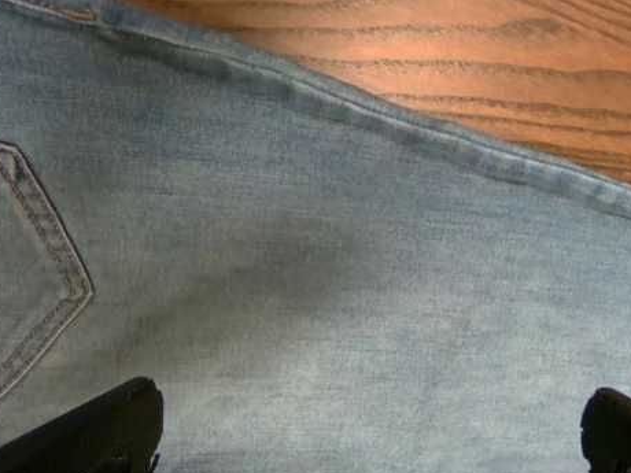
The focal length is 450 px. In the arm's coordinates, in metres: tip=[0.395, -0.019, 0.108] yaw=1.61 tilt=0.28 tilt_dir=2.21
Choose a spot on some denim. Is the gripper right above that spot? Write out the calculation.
Denim: pixel (349, 274)
Going straight down, the gripper lands at: (315, 247)
Gap right in the image ≈ 0.015 m
Gap up in the image ≈ -0.015 m
Image right, in the arm's axes = (cos(yaw), sin(yaw)) = (cos(1.61), sin(1.61)) = (-0.039, 0.999)
Image up, in the arm's axes = (-sin(yaw), cos(yaw)) = (-0.999, -0.039)
Move = gap right × image right + gap up × image up = 0.015 × (-0.039, 0.999) + (-0.015) × (-0.999, -0.039) = (0.014, 0.016) m
Target = tip + move = (0.395, -0.019) + (0.014, 0.016) = (0.409, -0.003) m
Distance to move = √(0.014² + 0.016²) = 0.021 m
Lined up (within 0.02 m)? 0.021 ≥ 0.02, so no
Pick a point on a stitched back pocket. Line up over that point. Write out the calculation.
Stitched back pocket: pixel (4, 274)
Going straight down, the gripper lands at: (315, 247)
Gap right in the image ≈ -0.126 m
Gap up in the image ≈ -0.005 m
Image right, in the arm's axes = (cos(yaw), sin(yaw)) = (cos(1.61), sin(1.61)) = (-0.039, 0.999)
Image up, in the arm's axes = (-sin(yaw), cos(yaw)) = (-0.999, -0.039)
Move = gap right × image right + gap up × image up = -0.126 × (-0.039, 0.999) + (-0.005) × (-0.999, -0.039) = (0.010, -0.126) m
Target = tip + move = (0.395, -0.019) + (0.010, -0.126) = (0.405, -0.145) m
Distance to move = √(0.010² + (-0.126)²) = 0.126 m
Lined up before moving (within 0.02 m)? 0.126 ≥ 0.02, so no
